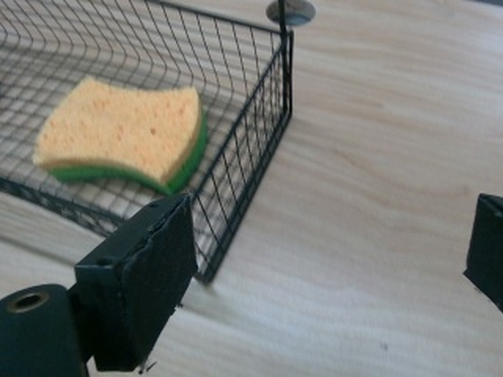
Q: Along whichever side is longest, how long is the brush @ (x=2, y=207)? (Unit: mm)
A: This image doesn't seem to have a brush in it.
Q: Determine the length of the sponge @ (x=121, y=134). (Unit: mm)
A: 105 mm
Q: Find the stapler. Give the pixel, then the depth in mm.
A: There isn't a stapler in this view.
